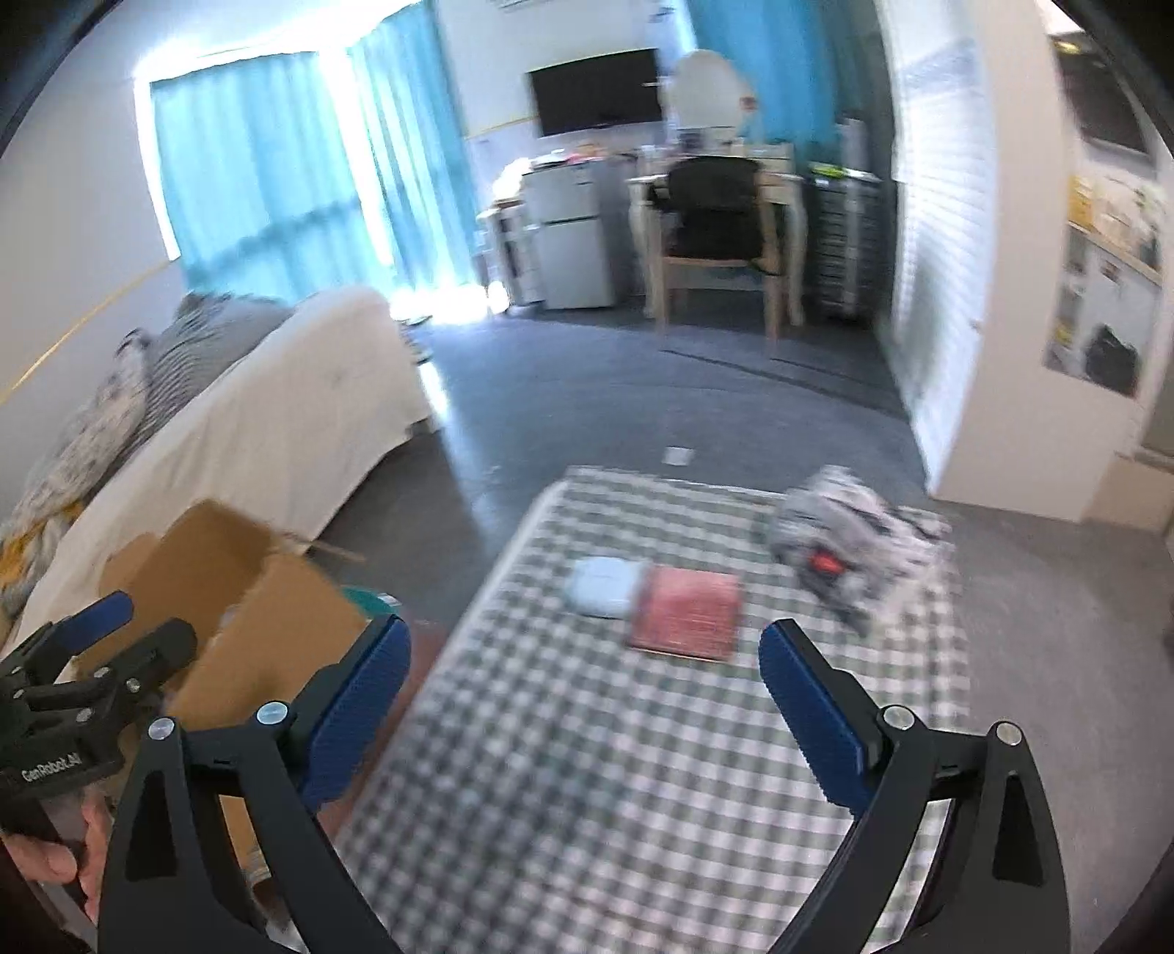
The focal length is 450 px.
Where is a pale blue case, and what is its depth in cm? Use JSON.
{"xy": [604, 585], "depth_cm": 32.3}
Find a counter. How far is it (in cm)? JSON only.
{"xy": [588, 771], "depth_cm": 23.2}
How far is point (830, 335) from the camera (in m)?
1.682
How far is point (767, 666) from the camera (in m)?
0.100
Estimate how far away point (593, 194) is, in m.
1.818
